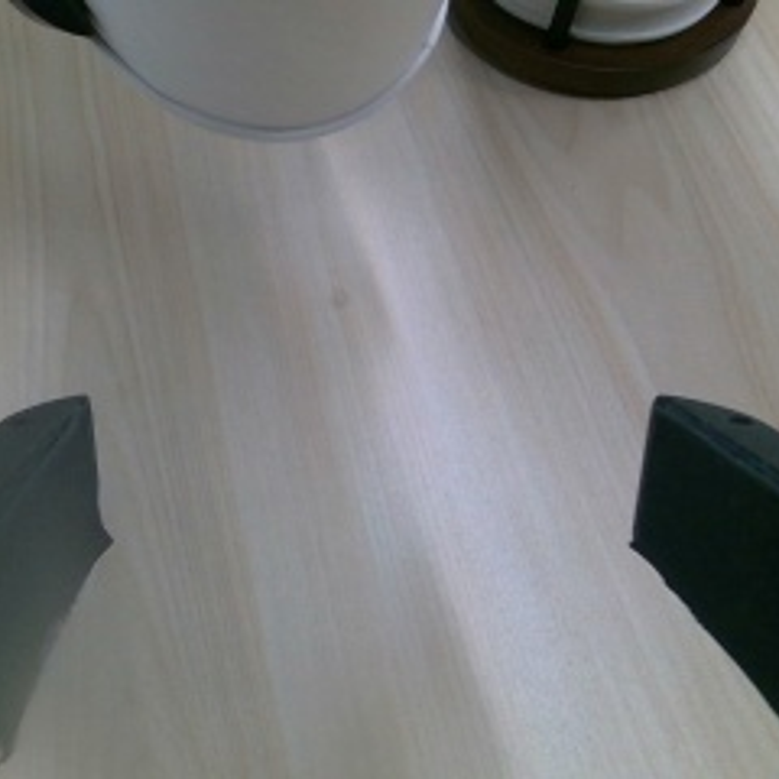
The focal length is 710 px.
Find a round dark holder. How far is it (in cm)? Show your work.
Position in the image: (569, 66)
Opposite edges: (469, 48), (731, 48)
Apparent size = 731 - 469 = 262 px
Physical size: about 8.7 cm
Depth = focal length * physical size / apparent size = 710 * 8.7 / 262 = 23.6 cm
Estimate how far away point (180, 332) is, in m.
0.218
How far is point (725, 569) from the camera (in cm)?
8.1
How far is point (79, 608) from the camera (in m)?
0.189
